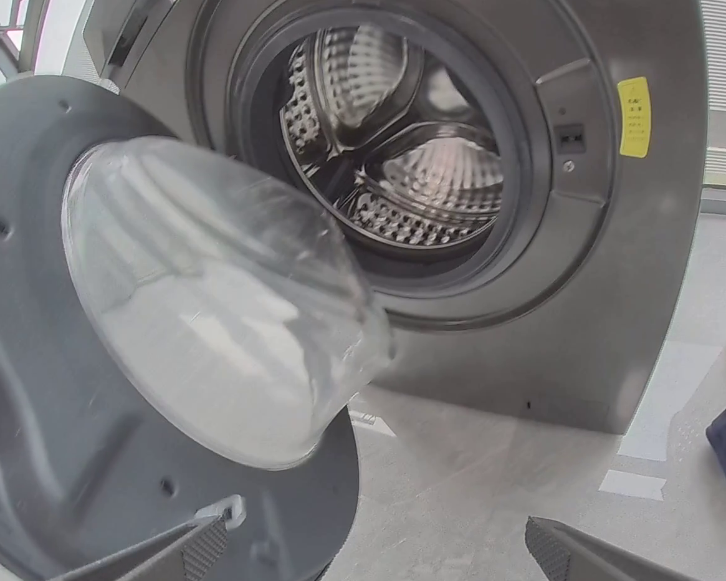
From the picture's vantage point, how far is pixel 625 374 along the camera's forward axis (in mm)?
316

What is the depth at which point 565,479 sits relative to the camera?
0.398 meters

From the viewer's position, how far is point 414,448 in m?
0.560

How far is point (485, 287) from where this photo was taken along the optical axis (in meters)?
0.354

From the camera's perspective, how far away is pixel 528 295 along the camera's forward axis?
32.7cm

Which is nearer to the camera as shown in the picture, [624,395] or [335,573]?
[624,395]

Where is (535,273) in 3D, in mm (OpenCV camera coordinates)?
(172, -22, 305)

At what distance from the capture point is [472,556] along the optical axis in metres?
0.370

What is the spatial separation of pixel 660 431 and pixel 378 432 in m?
0.527

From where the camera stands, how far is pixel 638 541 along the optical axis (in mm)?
276

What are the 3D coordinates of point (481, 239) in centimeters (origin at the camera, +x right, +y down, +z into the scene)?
(14.0, -6.3, 37.8)

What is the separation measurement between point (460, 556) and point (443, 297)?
0.397 m

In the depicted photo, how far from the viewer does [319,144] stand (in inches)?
24.84

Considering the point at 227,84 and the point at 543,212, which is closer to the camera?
the point at 543,212

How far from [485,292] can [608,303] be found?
13.2cm

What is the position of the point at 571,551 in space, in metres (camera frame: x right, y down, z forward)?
(0.060, 0.070, 0.062)

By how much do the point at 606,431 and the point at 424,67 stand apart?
0.641m

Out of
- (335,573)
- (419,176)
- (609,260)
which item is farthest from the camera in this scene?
(419,176)

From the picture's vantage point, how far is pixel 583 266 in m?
0.265

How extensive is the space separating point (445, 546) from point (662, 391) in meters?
0.464

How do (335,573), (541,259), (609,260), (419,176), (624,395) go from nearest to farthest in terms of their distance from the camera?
(609,260) → (541,259) → (624,395) → (335,573) → (419,176)

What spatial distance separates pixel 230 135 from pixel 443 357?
0.423 meters

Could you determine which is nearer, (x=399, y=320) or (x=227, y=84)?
(x=227, y=84)
